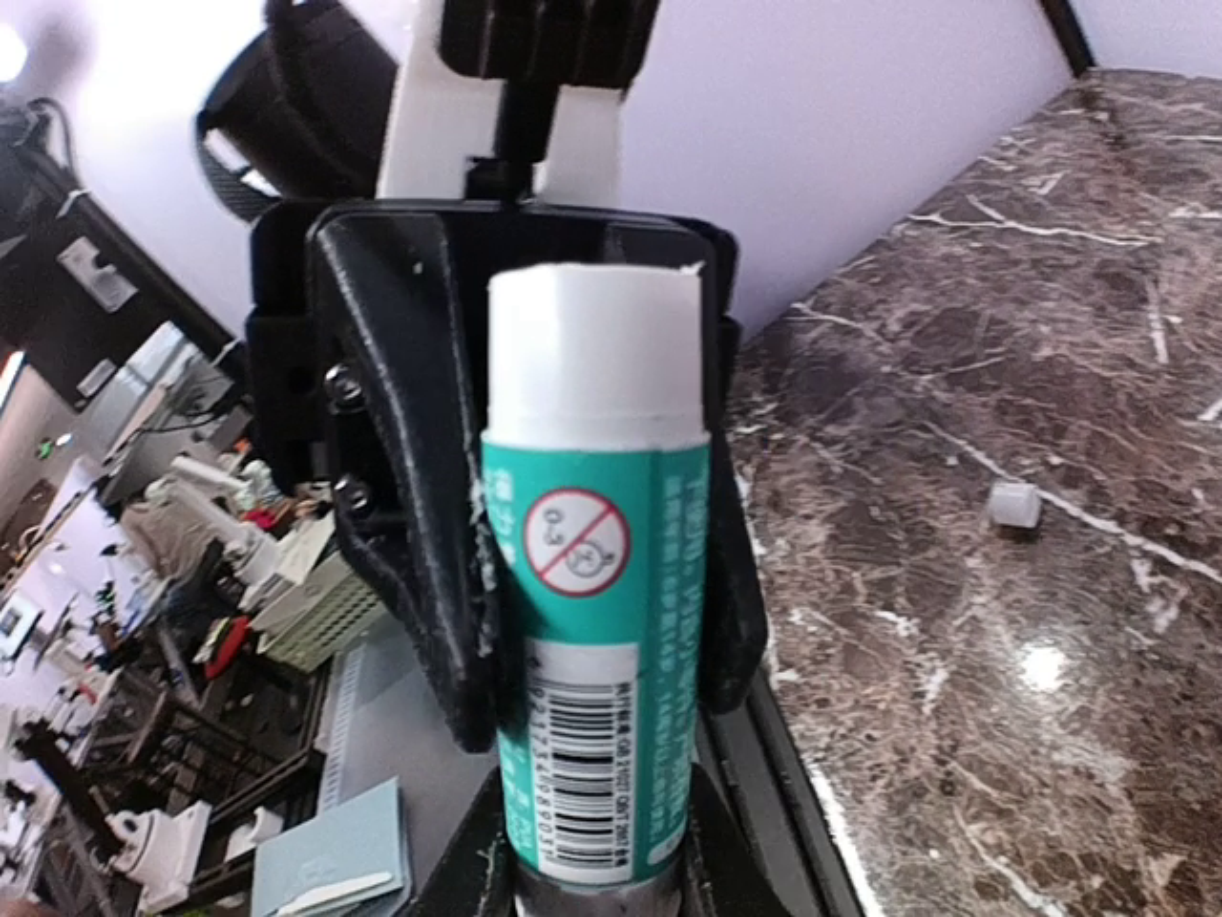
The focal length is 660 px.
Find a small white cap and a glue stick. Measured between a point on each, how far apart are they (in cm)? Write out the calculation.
Small white cap: at (596, 348), depth: about 5.6 cm
Glue stick: at (596, 440), depth: about 5.6 cm
Difference across the image: about 0.8 cm
Depth difference = 5.6 - 5.6 = 0.0 cm
Distance = sqrt(difference across the image^2 + depth difference^2) = sqrt(0.8^2 + 0.0^2) = 0.8 cm
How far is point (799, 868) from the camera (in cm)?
27.0
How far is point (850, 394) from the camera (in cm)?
48.2
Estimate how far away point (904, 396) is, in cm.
44.1
